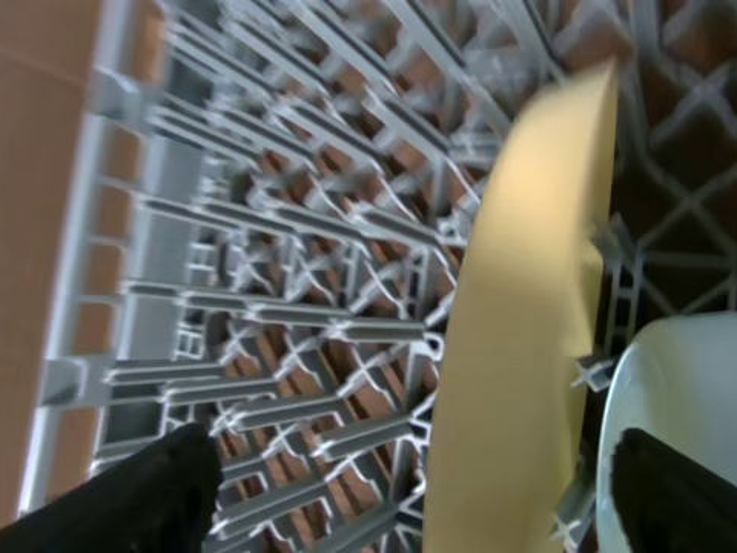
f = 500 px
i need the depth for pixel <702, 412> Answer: Around 4.7 in.
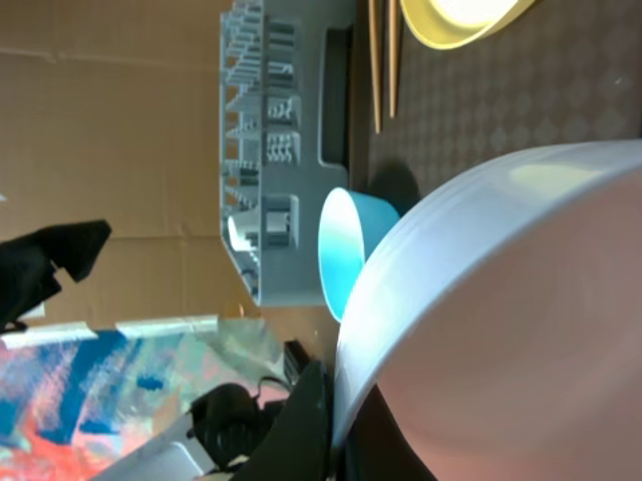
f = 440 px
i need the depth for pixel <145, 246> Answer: Around 39.5 in.
